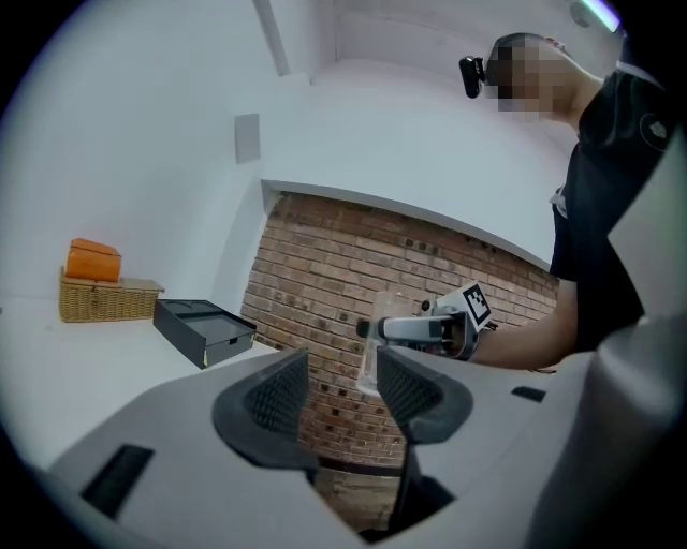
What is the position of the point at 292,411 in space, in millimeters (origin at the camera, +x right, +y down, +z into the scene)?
(-28, 77, 72)

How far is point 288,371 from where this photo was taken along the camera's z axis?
7.1 cm

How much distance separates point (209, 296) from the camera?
54.3 cm

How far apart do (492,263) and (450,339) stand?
84.3cm

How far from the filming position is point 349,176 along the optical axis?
616 mm

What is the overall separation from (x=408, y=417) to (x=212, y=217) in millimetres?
863

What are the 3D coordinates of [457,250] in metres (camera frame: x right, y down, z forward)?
(0.569, -0.118, 0.704)

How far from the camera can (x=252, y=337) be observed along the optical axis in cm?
44.3

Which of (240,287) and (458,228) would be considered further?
(240,287)

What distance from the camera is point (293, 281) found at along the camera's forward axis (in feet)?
2.369

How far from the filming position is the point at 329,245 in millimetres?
736

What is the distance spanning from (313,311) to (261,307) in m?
0.260

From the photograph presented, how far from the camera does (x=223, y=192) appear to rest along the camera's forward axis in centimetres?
59.6

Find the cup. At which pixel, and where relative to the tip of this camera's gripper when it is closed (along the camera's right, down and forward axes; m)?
[378,327], offset (0.030, 0.004, 0.056)

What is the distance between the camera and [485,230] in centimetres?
56.2

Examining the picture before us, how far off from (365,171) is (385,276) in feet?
1.525

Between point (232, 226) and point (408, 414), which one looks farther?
point (232, 226)
